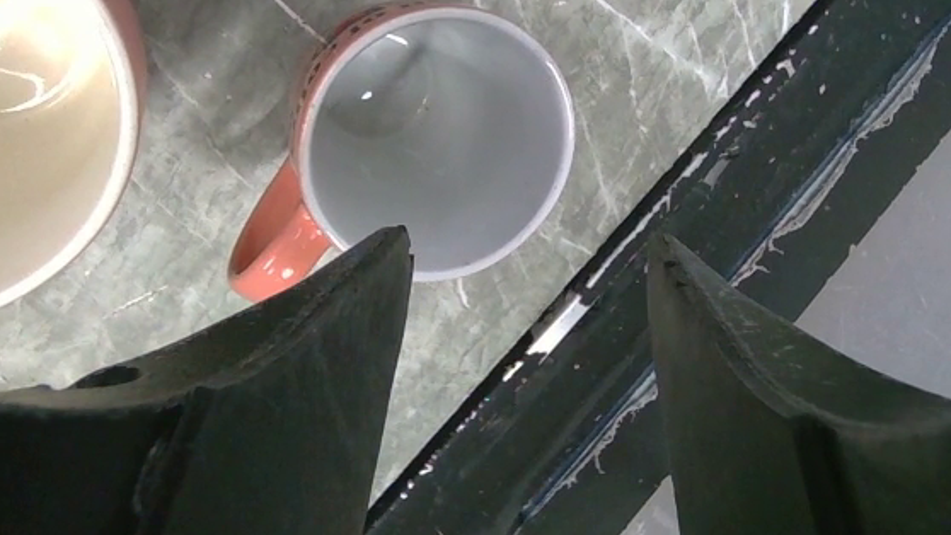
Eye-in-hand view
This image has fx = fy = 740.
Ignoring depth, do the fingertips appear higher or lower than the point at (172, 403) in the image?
The fingertips are higher in the image.
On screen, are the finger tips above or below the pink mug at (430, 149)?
The finger tips appear below the pink mug at (430, 149) in the photo.
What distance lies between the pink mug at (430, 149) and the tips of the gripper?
Around 11.0 cm, I'd say.
